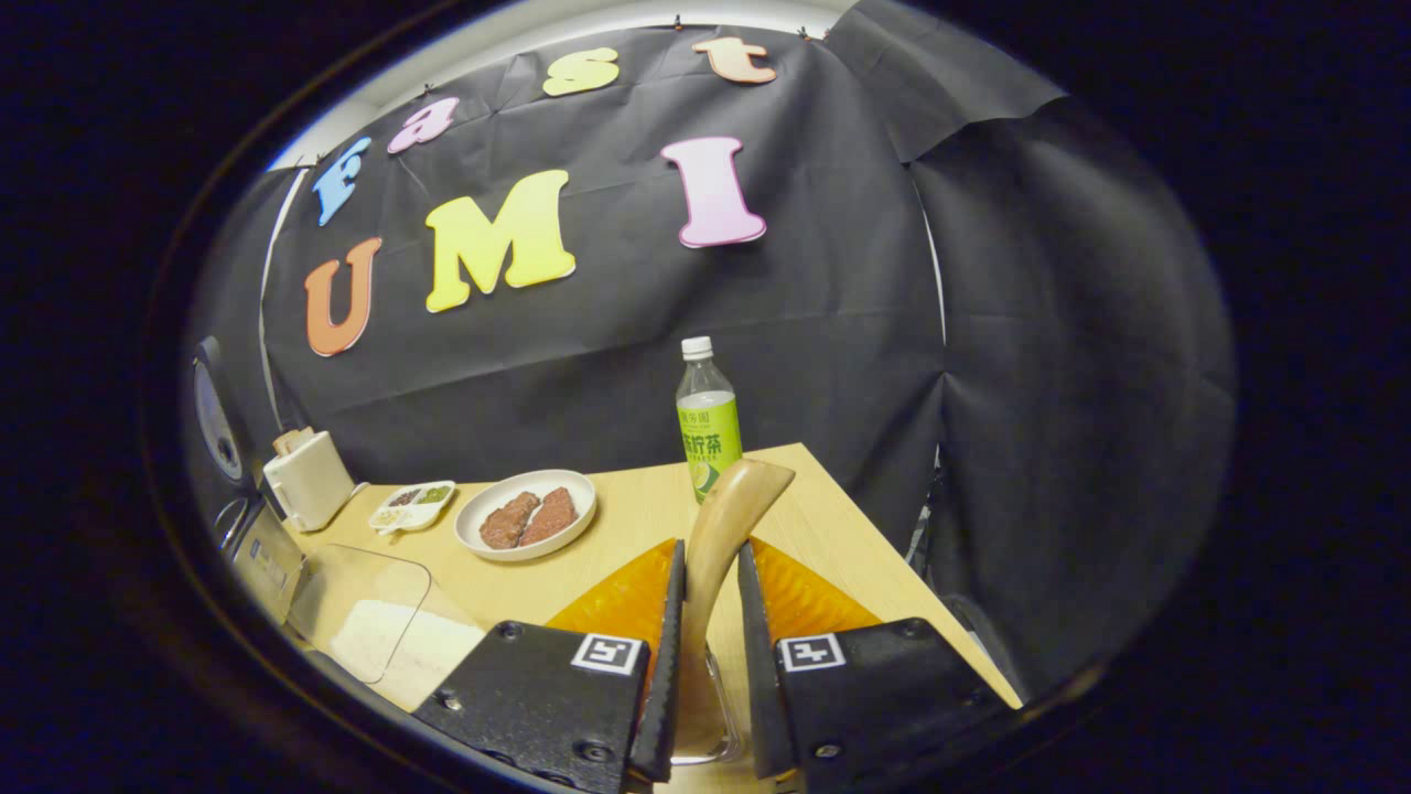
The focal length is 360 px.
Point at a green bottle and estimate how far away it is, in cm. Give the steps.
Pixel: (708, 417)
Edges: (680, 422), (736, 414)
Apparent span = sqrt((736 - 680)**2 + (422 - 414)**2) = 57 px
Actual span ~ 5.9 cm
Distance from the camera = focal length * actual span / apparent span = 360 * 5.9 / 57 = 37.3 cm
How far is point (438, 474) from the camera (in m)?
0.633
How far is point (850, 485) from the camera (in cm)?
74.5
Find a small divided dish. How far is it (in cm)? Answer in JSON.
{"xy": [423, 494], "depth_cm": 44.9}
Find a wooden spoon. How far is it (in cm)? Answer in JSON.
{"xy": [752, 483], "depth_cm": 12.9}
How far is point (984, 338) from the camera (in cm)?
52.2
